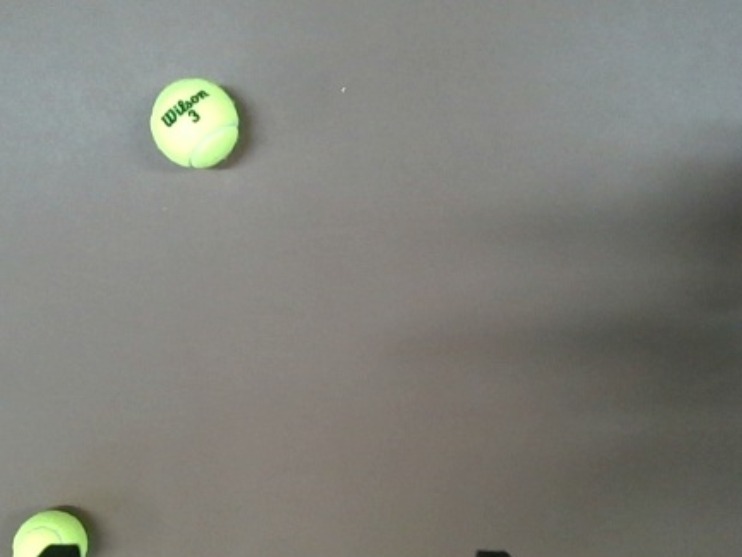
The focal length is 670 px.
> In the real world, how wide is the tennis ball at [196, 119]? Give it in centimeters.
6.5 centimeters
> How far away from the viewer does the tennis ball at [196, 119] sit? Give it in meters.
0.502 meters
